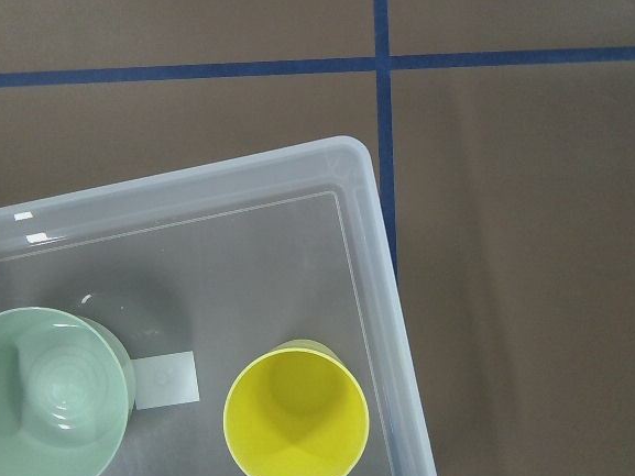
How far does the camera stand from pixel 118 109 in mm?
358

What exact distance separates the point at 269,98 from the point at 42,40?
0.168 meters

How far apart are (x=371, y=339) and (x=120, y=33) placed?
279 millimetres

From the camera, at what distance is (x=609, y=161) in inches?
14.04

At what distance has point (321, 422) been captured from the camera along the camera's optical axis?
335 mm

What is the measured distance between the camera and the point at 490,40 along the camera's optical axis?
358 millimetres

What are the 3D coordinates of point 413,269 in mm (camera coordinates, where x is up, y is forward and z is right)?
(-22, 356, 66)

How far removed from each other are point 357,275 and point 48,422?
233 mm

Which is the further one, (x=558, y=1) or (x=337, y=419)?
(x=558, y=1)

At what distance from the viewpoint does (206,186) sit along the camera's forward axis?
1.157ft

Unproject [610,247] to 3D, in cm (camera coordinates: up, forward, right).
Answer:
(-0.7, 35.6, 20.1)

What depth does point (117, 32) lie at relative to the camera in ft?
1.178

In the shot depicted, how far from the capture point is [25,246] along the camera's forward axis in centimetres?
35.4

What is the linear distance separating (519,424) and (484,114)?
215 millimetres

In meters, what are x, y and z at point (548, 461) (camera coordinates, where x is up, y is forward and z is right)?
(-0.152, 0.354, 0.157)

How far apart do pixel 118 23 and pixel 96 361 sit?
23.8cm

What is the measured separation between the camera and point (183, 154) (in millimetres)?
358

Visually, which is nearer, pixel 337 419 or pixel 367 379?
pixel 337 419

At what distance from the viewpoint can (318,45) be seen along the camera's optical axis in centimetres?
35.9

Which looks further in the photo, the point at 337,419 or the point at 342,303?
the point at 342,303

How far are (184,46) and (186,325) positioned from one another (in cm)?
19.7
